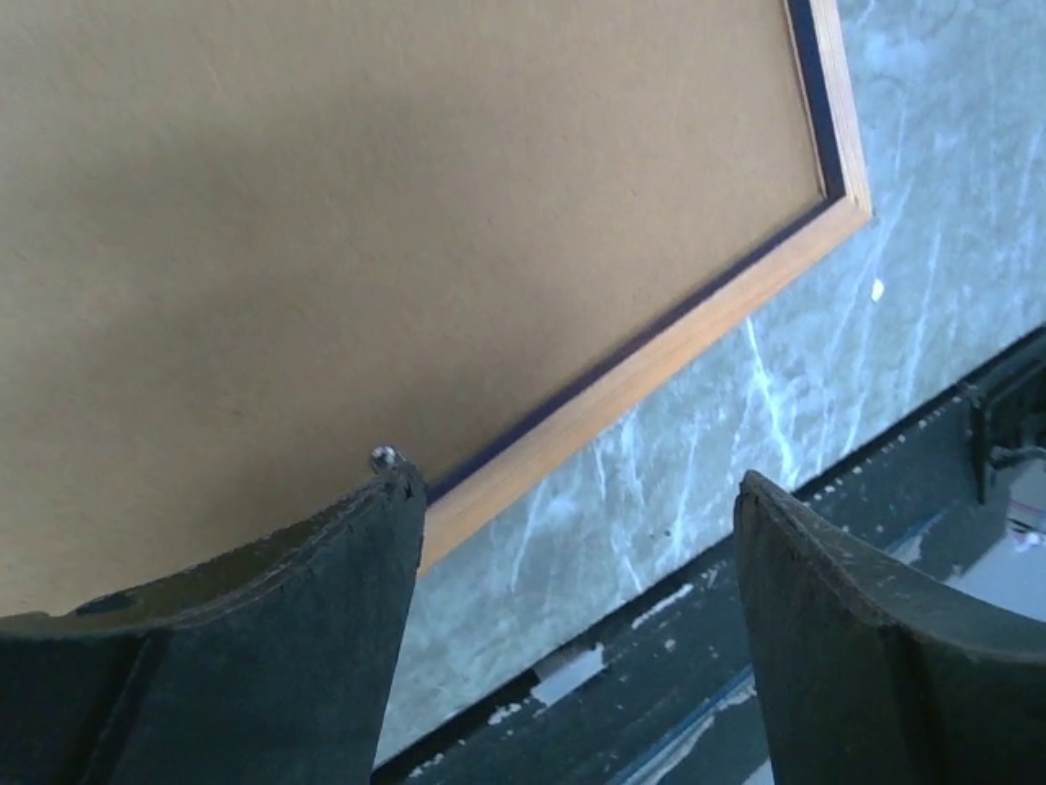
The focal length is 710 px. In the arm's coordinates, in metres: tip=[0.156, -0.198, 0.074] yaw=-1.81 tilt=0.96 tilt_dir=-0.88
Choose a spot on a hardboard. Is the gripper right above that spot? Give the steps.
Hardboard: at (308, 224)
Spot straight below the gripper: (454, 434)
Error right in the image: about -0.035 m
Error up in the image: about 0.053 m
Image right, in the arm's axes = (cos(yaw), sin(yaw)) = (cos(-1.81), sin(-1.81)) = (-0.237, -0.972)
Image up, in the arm's axes = (-sin(yaw), cos(yaw)) = (0.972, -0.237)
Move = error right * image right + error up * image up = -0.035 * (-0.237, -0.972) + 0.053 * (0.972, -0.237) = (0.060, 0.021) m
Goal = tip + move = (0.156, -0.198) + (0.060, 0.021) = (0.216, -0.177) m
Length of the move = sqrt(0.060^2 + 0.021^2) = 0.064 m
Lined up (within 0.02 m)? 0.064 >= 0.02, so no
